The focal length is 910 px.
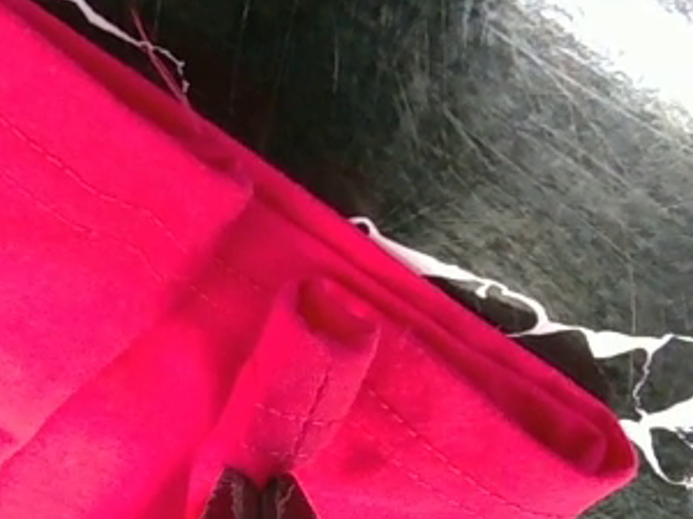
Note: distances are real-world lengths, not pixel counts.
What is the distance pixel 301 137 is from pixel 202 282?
1.11 inches

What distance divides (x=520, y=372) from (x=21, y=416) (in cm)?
9.0

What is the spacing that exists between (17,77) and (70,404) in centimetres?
6.0

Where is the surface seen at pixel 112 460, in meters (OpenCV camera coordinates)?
(-0.045, 0.038, 0.166)

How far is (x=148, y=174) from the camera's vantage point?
0.14 metres

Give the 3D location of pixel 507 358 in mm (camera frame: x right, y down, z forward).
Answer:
(27, 17, 154)

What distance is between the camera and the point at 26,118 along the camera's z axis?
0.439 feet

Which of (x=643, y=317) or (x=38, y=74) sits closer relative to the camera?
(x=38, y=74)

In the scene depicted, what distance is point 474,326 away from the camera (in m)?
0.15

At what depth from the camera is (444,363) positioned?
0.15 m

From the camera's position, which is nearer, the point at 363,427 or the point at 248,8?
the point at 248,8

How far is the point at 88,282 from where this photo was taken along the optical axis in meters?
0.14

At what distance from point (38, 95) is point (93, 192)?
1.6 cm

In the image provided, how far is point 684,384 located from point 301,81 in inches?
3.31

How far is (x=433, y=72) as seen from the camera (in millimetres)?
134

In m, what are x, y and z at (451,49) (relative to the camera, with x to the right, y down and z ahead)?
(0.014, -0.029, 0.132)

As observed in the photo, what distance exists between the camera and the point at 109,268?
144mm

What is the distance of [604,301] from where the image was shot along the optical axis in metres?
0.15

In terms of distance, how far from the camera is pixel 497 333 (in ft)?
0.50

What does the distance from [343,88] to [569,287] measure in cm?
4.9

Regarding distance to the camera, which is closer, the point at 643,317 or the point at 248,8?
the point at 248,8
